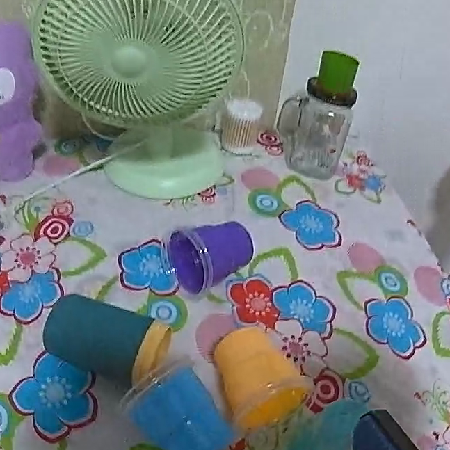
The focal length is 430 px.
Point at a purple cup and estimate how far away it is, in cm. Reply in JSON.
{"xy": [202, 254], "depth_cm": 41.2}
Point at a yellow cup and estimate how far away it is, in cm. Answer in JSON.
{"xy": [263, 383], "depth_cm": 32.5}
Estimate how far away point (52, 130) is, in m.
0.65
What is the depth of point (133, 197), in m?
0.56
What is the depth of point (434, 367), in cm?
40.8
